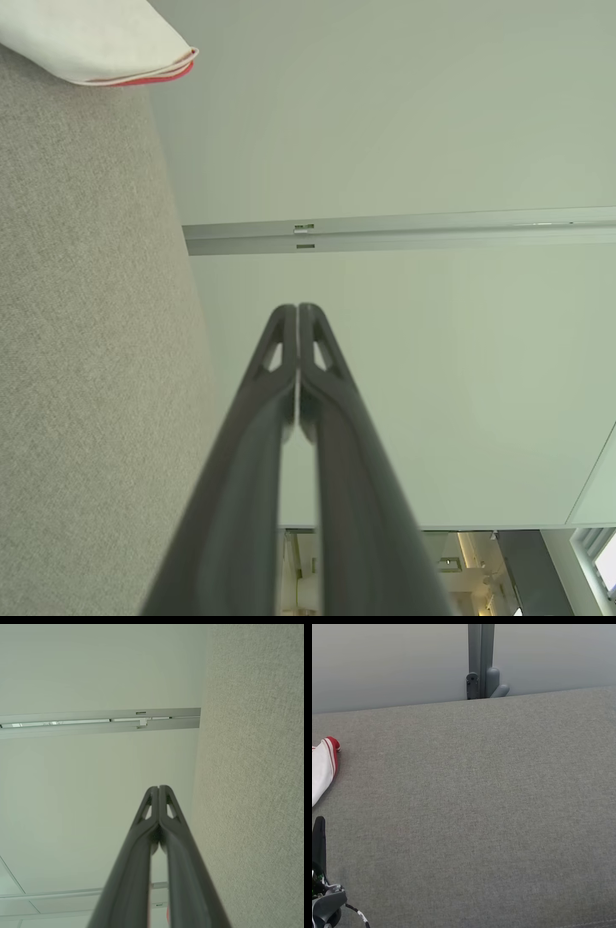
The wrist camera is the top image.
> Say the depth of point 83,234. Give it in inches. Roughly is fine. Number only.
9
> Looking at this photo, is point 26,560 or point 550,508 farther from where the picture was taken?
point 550,508
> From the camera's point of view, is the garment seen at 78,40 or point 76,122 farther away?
point 76,122
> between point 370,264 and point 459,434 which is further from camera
point 459,434
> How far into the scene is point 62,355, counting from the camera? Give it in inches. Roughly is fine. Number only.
8
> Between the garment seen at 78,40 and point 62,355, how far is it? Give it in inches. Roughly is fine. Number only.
6
